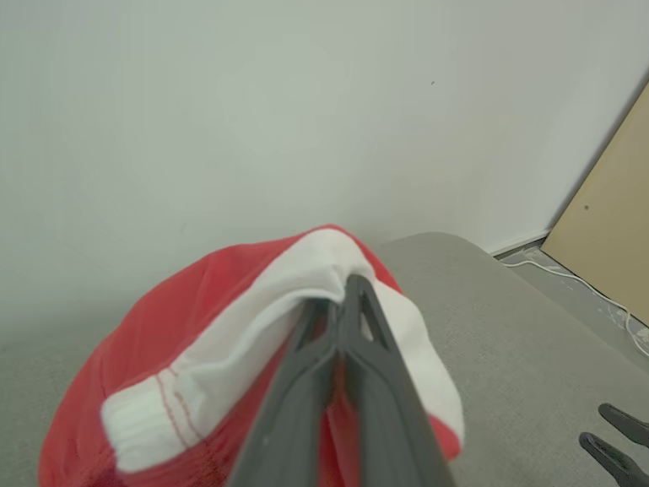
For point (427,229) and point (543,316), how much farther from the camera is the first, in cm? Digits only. 31.8
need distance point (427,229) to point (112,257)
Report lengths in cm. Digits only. 60.2
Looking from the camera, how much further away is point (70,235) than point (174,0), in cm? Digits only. 7.5
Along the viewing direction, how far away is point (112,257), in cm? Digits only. 48.2
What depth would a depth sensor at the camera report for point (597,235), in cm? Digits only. 124.5
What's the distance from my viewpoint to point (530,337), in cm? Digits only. 49.9
